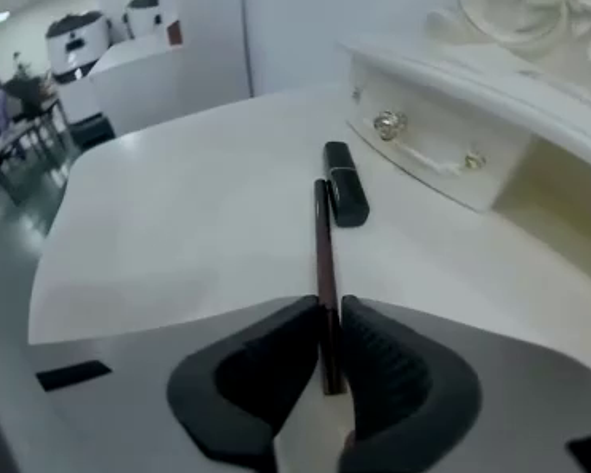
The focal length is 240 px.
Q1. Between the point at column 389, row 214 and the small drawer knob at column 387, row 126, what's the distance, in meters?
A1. In the real scene, the point at column 389, row 214 and the small drawer knob at column 387, row 126 are separated by 0.067 m, point to point.

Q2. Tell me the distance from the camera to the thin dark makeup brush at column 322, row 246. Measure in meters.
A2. The z-distance from the camera to the thin dark makeup brush at column 322, row 246 is 0.146 m.

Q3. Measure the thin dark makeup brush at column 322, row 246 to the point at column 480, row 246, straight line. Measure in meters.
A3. The thin dark makeup brush at column 322, row 246 and the point at column 480, row 246 sit about 0.106 m from each other.

